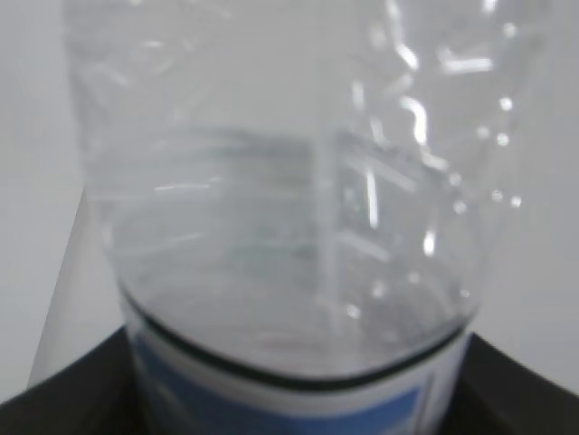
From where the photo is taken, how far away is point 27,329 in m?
0.40

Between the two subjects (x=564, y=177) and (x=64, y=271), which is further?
(x=64, y=271)

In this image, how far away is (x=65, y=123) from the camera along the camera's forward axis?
0.45 meters

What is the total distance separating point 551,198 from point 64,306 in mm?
436

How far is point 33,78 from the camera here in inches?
16.05

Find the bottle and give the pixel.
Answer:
(289,200)

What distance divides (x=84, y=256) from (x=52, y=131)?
0.412 feet

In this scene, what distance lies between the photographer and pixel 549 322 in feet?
1.02

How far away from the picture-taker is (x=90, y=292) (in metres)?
0.44

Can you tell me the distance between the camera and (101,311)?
428 millimetres

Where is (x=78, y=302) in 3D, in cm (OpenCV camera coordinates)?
(-20.7, 9.8, 43.3)

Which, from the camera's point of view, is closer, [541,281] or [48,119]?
[541,281]

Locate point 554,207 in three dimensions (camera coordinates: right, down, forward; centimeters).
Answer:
(19.5, 0.5, 33.2)

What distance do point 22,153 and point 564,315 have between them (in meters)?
0.45

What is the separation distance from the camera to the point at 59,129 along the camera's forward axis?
443 millimetres

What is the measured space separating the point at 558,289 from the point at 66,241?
1.432 feet

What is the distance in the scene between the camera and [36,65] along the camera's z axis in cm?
41.2
